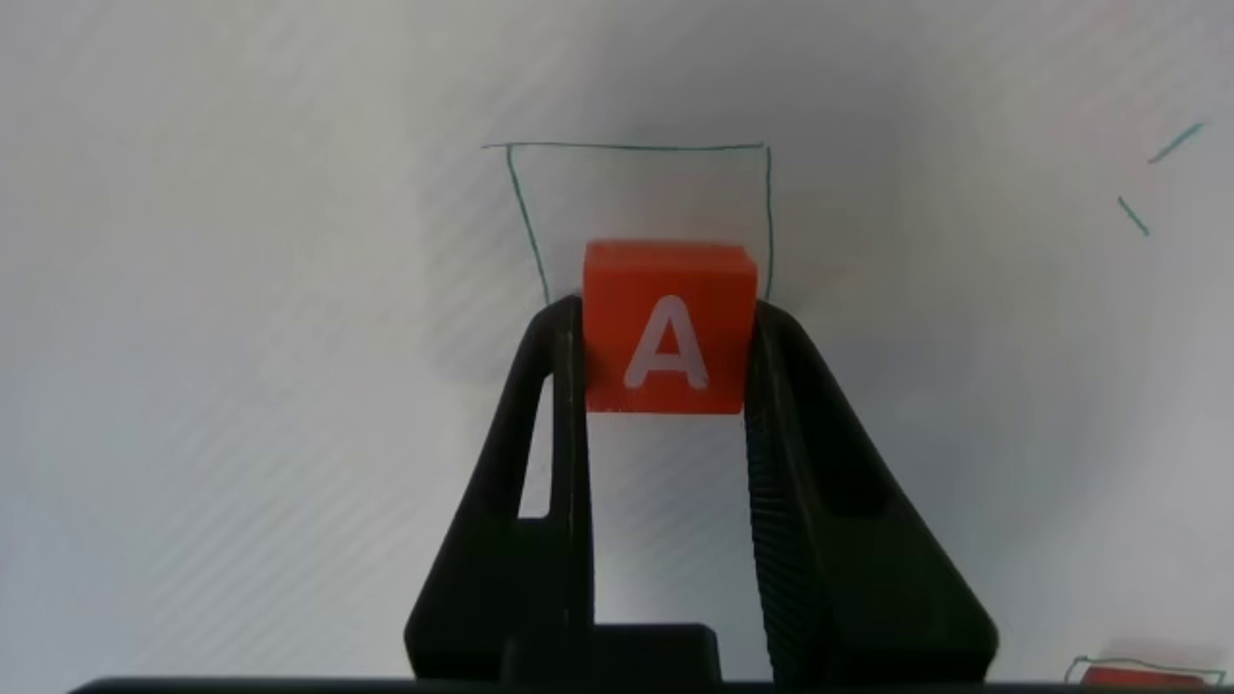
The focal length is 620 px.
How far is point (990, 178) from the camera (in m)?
0.115
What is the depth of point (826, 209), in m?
0.118
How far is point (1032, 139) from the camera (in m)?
0.113
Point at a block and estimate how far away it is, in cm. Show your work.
Location: (670, 290)
Endpoints: (667, 410), (670, 241)
Span in the image = √((670 - 667)² + (410 - 241)²) = 169 px
Real span ≈ 3.2 cm
Depth = focal length × real span / span in the image = 620 × 3.2 / 169 = 11.7 cm
